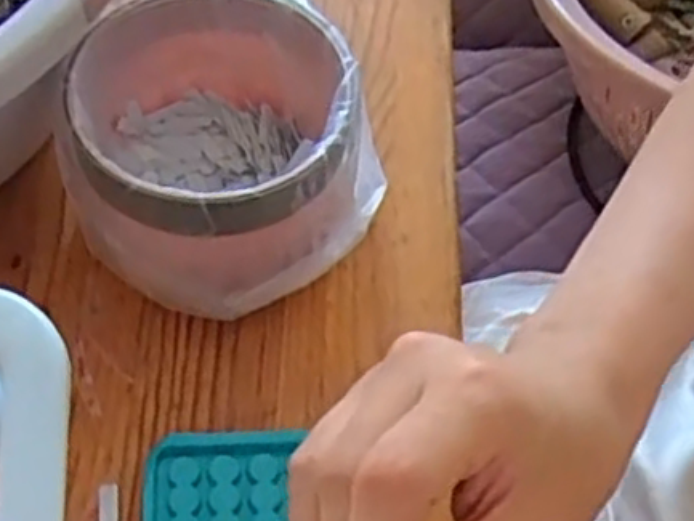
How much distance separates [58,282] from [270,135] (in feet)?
0.386

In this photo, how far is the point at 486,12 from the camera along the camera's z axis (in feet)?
2.350

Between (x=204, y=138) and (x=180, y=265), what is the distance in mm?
91

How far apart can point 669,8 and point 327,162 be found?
30.8 centimetres

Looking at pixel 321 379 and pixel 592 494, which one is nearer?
pixel 592 494

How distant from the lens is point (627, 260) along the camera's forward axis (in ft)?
1.106

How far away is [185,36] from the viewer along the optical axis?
0.450 m

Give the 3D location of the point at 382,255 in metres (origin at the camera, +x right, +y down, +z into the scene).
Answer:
(0.016, -0.002, 0.466)

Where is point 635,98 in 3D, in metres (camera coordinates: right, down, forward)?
(0.142, -0.080, 0.511)

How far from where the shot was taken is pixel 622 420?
11.77 inches

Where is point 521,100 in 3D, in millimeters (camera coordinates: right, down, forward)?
(109, -101, 646)

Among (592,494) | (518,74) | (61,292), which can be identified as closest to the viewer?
(592,494)

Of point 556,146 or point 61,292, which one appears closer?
point 61,292

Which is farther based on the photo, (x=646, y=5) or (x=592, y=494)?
(x=646, y=5)

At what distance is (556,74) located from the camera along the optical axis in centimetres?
65.9

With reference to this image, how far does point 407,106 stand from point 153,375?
0.192m

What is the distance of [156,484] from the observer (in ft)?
1.285

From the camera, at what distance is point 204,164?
466 mm

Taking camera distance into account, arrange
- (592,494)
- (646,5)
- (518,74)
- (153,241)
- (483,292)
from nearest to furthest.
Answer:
(592,494)
(153,241)
(483,292)
(646,5)
(518,74)

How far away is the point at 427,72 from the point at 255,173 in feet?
0.395

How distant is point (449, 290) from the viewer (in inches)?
18.15

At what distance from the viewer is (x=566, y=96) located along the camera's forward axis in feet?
2.116
